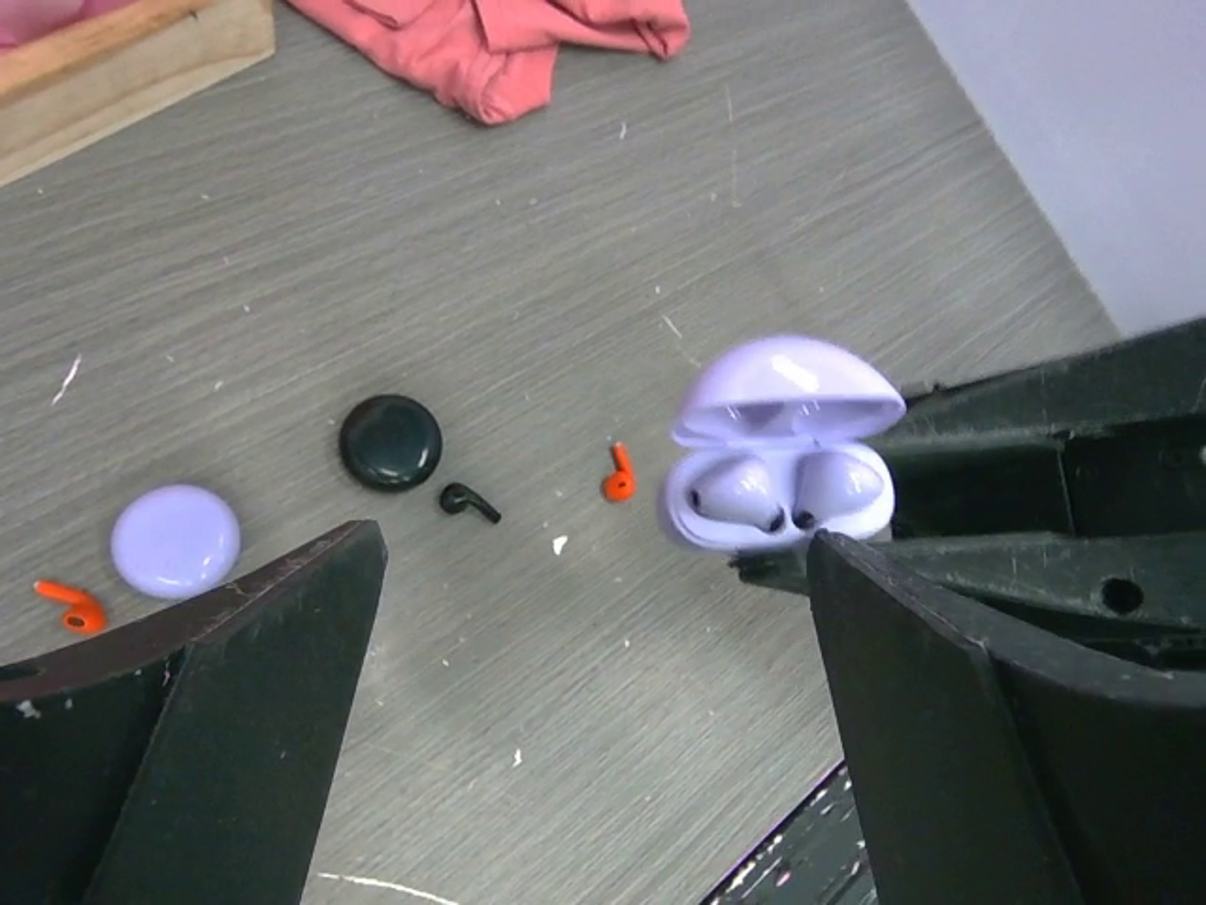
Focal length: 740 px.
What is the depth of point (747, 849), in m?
0.385
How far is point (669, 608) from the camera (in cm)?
40.3
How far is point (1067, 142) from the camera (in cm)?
60.3
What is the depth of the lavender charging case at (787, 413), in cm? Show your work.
True size ≈ 4.1 cm
Opposite edges: (772, 548), (796, 336)
Size in the image = √((796 − 772)² + (548 − 336)²) = 213 px
Distance from the camera = focal length × true size / size in the image = 740 × 4.1 / 213 = 14.2 cm
